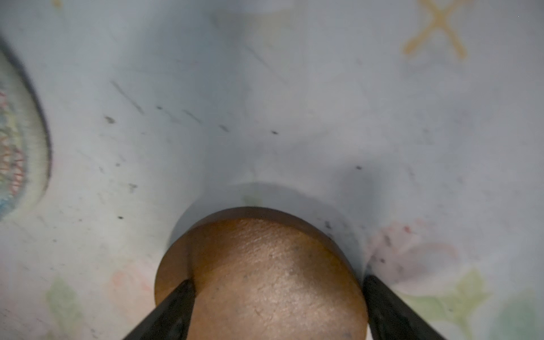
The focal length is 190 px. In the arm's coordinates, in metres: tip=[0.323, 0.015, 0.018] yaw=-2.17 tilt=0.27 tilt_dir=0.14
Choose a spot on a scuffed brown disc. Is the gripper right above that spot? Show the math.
Scuffed brown disc: pixel (276, 285)
Spot straight below the gripper: (274, 287)
Gap right in the image ~ 0.002 m
Gap up in the image ~ 0.005 m
Image right, in the arm's axes = (cos(yaw), sin(yaw)) = (cos(-2.17), sin(-2.17)) = (-0.564, -0.826)
Image up, in the arm's axes = (-sin(yaw), cos(yaw)) = (0.826, -0.564)
Move = gap right * image right + gap up * image up = 0.002 * (-0.564, -0.826) + 0.005 * (0.826, -0.564) = (0.003, -0.004) m
New position = tip + move = (0.323, 0.015) + (0.003, -0.004) = (0.326, 0.011) m
Distance to move = sqrt(0.003**2 + (-0.004)**2) = 0.005 m
Lined up (within 0.02 m)? 0.005 < 0.02, so yes
